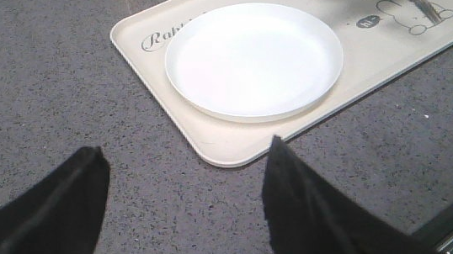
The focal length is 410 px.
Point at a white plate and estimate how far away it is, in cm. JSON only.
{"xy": [249, 63], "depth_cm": 44.3}
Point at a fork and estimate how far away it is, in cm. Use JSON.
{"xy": [418, 0], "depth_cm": 48.6}
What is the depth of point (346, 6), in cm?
50.0
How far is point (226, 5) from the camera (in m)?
0.536
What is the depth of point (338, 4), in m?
0.504
